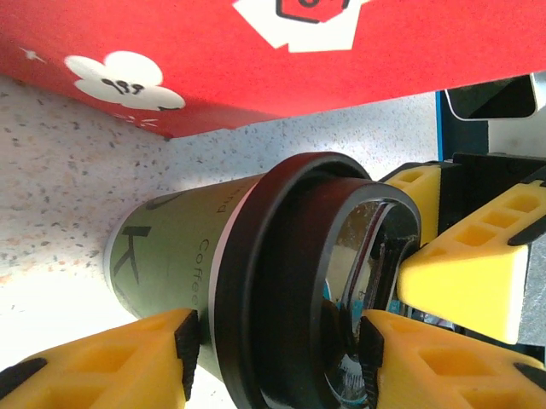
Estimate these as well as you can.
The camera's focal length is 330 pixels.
> How far away does point (209, 171) sit from the point where this was shot (inches)? Roughly is fine. Reply in plain English.
The distance from the camera to point (209, 171) is 8 inches.
> From where the camera stands, is point (435, 122) or point (252, 136) closer? Reply in plain English.
Weighing point (435, 122) against point (252, 136) for camera distance, the nearer is point (252, 136).
> Please report the distance between the lens and point (217, 279). Use inches. Roughly is fine. Reply in plain English.
The depth of point (217, 279) is 3 inches.
> What's the camera depth reading for point (537, 316) (inches)? Roughly is fine. Reply in plain English.
The estimated depth of point (537, 316) from the camera is 4 inches.
> Report the depth value at point (46, 230). Use inches. Roughly is fine. Reply in plain English.
From where the picture was taken, point (46, 230) is about 6 inches away.
